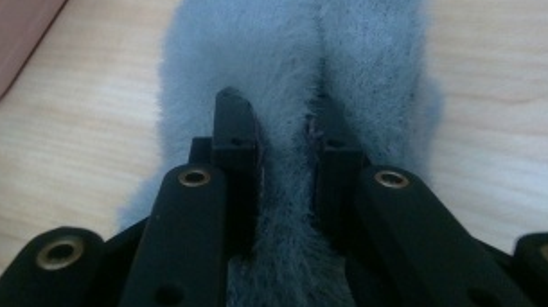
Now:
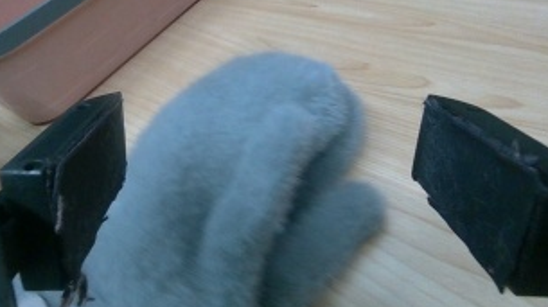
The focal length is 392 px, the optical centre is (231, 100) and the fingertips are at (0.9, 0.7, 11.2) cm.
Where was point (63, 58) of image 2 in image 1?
out of view
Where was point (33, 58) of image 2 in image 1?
out of view
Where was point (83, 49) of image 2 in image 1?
[3, 6]
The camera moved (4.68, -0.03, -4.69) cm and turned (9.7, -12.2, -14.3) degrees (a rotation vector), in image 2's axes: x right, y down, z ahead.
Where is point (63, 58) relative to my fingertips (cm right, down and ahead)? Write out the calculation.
Match in image 1: out of view, so can't triangulate
Estimated depth ≈ 30.5 cm
Right of the camera = (x − centre x) × depth ÷ focal length = (63 − 231) × 30.5 ÷ 392 = -13.1 cm
Down from the camera = (y − centre y) × depth ÷ focal length = (58 − 100) × 30.5 ÷ 392 = -3.3 cm
Offset = (right, down, depth) − fingertips = (-13.1, -3.3, 30.5) − (0.9, 0.7, 11.2) = (-14.0, -4.0, 19.3) cm
Would the fingertips close on that exact spot? no
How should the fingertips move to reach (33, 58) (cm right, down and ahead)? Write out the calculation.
Match in image 1: out of view, so can't triangulate
Estimated depth ≈ 28.5 cm
Right of the camera = (x − centre x) × depth ÷ focal length = (33 − 231) × 28.5 ÷ 392 = -14.4 cm
Down from the camera = (y − centre y) × depth ÷ focal length = (58 − 100) × 28.5 ÷ 392 = -3.1 cm
Offset = (right, down, depth) − fingertips = (-14.4, -3.1, 28.5) − (0.9, 0.7, 11.2) = (-15.3, -3.8, 17.3) cm
Would the fingertips close on that exact spot? no
